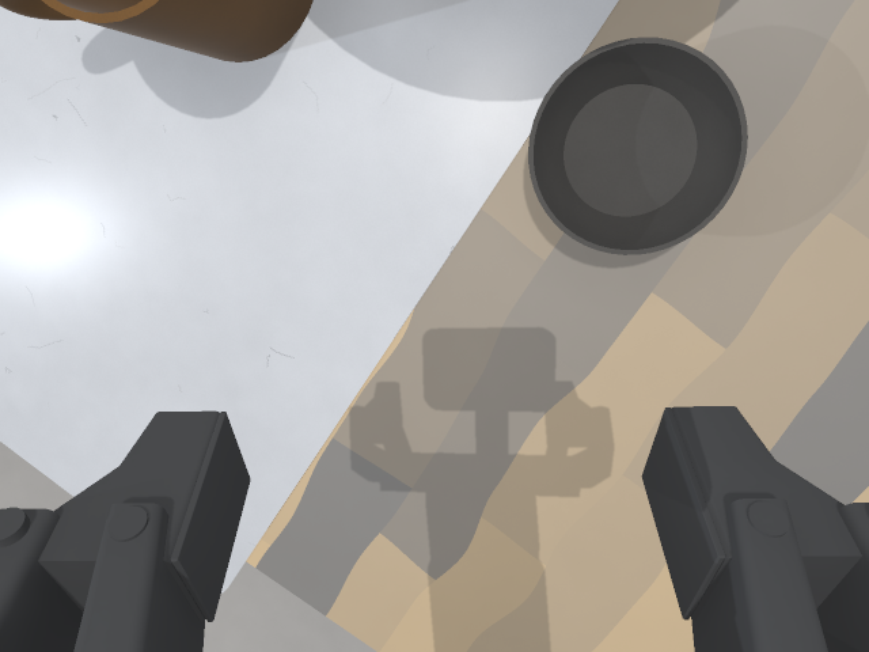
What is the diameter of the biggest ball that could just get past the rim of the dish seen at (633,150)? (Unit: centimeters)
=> 7.3
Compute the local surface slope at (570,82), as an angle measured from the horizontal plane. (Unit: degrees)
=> 74
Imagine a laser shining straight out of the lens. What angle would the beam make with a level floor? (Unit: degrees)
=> 70
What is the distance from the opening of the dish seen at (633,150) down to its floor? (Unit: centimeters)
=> 2.8
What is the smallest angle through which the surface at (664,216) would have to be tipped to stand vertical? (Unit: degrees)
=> 26
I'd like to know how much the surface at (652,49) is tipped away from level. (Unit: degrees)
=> 76
